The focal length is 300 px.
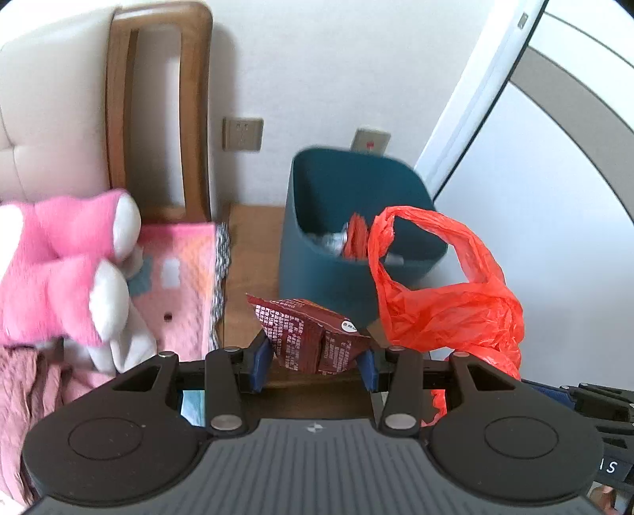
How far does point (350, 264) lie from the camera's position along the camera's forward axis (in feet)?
1.15

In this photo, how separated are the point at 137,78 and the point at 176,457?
56.0 cm

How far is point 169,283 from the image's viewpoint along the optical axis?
0.55m

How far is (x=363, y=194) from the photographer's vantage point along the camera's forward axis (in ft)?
1.78

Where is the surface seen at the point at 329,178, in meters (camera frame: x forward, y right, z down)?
(0.501, 0.028, -0.145)

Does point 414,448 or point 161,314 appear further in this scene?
point 161,314

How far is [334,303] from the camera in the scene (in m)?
0.44

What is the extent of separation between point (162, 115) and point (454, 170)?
2.216 ft

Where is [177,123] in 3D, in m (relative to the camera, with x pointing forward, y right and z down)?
(0.468, -0.253, -0.258)

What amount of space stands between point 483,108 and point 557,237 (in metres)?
0.32

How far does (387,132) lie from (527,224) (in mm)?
372

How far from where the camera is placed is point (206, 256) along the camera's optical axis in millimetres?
603

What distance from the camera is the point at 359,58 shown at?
47.1 cm

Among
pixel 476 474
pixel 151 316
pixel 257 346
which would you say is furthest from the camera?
pixel 151 316

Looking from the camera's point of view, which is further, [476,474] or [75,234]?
[75,234]

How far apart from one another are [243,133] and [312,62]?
21.3 centimetres

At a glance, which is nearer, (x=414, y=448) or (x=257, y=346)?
(x=414, y=448)

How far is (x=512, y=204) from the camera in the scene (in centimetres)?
49.4

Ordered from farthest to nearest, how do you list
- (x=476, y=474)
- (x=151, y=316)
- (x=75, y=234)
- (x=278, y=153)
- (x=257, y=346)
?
(x=278, y=153), (x=151, y=316), (x=75, y=234), (x=257, y=346), (x=476, y=474)

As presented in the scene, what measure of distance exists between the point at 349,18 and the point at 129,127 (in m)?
0.45

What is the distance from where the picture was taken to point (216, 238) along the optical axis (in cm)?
61.8

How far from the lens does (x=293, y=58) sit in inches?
18.14

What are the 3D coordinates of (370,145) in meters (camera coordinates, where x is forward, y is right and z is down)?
(0.653, 0.135, -0.276)
